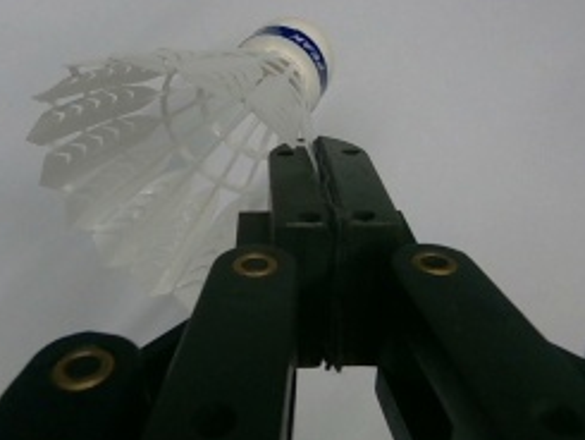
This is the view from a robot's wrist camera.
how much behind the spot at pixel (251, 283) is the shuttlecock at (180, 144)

about 69 mm

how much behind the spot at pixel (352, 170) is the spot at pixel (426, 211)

about 106 mm

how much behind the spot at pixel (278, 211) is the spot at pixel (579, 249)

about 135 mm

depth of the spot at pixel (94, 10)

about 199 mm

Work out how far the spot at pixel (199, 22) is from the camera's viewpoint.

about 208 mm

